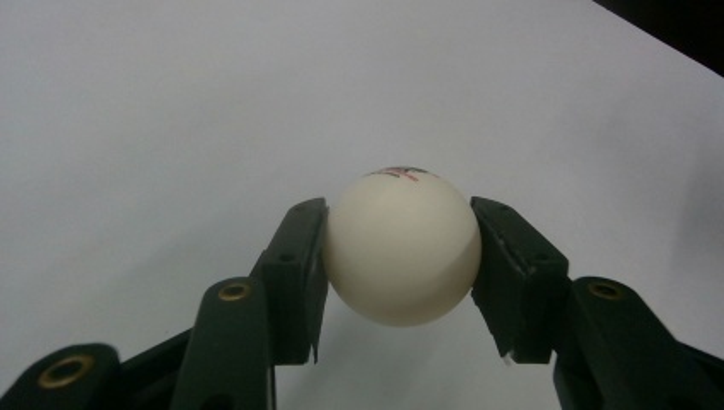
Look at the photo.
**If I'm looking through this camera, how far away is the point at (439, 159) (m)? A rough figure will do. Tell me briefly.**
About 0.20m.

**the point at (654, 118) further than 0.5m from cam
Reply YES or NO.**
NO

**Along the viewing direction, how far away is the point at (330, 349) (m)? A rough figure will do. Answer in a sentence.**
It's 0.14m away.

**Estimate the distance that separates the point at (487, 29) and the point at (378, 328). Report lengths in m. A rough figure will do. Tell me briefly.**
Roughly 0.24m in a straight line.

